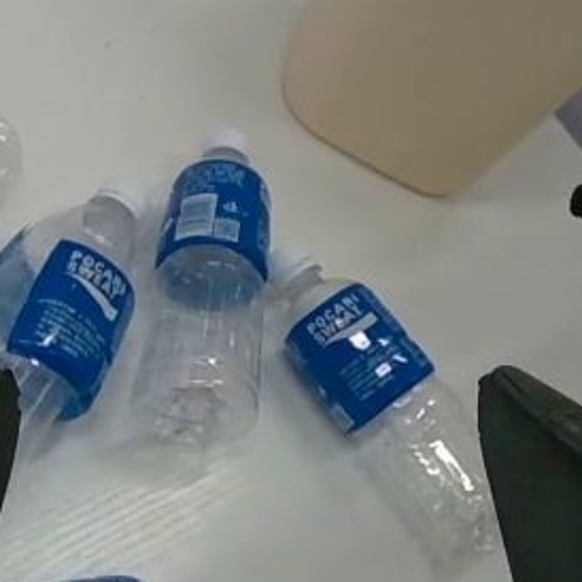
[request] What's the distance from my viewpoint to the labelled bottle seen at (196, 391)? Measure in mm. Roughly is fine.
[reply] 409 millimeters
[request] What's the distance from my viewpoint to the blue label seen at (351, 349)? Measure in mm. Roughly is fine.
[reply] 467 millimeters
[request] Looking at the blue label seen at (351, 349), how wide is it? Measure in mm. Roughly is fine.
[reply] 61 millimeters
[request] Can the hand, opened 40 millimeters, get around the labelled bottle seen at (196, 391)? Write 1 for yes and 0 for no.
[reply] 0
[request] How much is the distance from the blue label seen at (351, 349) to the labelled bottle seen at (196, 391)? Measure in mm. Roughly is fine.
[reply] 101 millimeters
